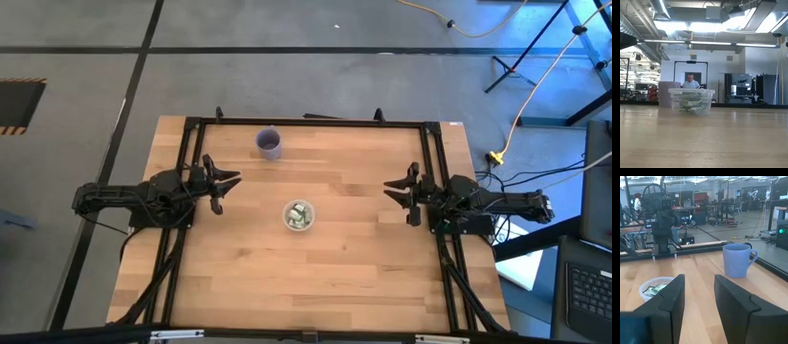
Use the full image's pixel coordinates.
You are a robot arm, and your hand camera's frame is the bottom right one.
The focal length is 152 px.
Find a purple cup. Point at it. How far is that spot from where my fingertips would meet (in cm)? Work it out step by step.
Where the fingertips would meet: at (700, 285), depth ~ 10.9 cm
Purple cup: at (737, 260), depth ~ 48.1 cm
Forward = object depth - fingertip depth = 48.1 - 10.9 = 37.2 cm
Right of the fingertips ~ 15.4 cm
Down from the fingertips ~ -1.8 cm
Straight-line distance = sqrt(forward**2 + right**2 + down**2) = sqrt(37.2**2 + 15.4**2 + (-1.8)**2) = 40.3 cm
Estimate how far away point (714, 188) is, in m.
4.366
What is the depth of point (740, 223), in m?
4.539
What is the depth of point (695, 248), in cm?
81.0
